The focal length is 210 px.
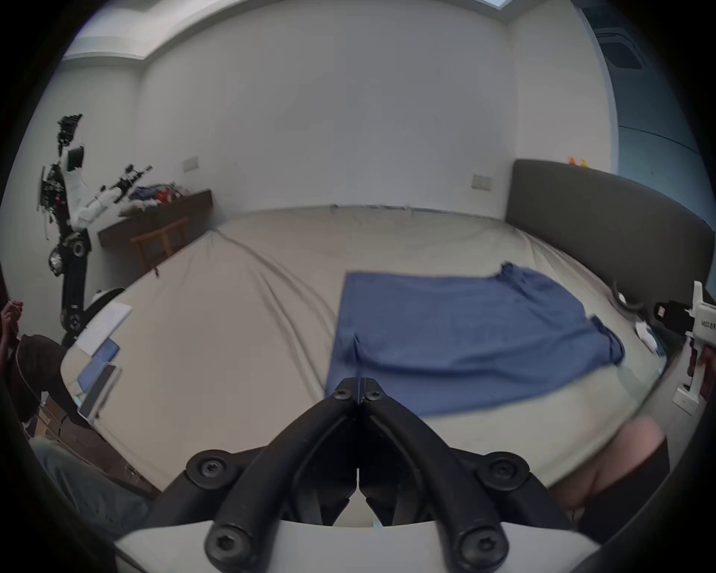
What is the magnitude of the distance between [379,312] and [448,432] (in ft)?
0.828

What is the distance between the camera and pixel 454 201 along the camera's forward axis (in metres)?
1.331

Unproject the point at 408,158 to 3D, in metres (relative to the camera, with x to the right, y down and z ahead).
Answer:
(0.326, -0.837, 1.195)

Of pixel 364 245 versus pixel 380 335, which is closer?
pixel 380 335

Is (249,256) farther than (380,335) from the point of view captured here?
Yes

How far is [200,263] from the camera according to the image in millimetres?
624

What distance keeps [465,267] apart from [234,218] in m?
1.372

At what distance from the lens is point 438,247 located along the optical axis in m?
0.726

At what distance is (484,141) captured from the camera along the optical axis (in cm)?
107.6

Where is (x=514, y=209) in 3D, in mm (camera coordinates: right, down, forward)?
(1120, -565, 1196)

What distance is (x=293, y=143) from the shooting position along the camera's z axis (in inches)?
44.78

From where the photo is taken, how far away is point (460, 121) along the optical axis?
1.021 meters

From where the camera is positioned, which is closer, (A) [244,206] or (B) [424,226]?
(B) [424,226]

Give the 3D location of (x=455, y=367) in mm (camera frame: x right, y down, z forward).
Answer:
(149, 123, 290)

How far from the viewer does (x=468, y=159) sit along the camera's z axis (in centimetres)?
116.0

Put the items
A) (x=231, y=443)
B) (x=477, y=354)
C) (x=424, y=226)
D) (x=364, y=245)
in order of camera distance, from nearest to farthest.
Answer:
(x=231, y=443), (x=477, y=354), (x=364, y=245), (x=424, y=226)

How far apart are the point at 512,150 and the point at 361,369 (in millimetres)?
1765

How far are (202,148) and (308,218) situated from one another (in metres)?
1.118

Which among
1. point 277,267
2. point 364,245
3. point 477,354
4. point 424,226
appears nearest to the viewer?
point 477,354

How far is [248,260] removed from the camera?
62.4 centimetres

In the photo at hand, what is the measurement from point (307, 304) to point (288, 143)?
125.0cm

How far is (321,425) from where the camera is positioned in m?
0.067

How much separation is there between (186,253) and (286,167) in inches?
34.12
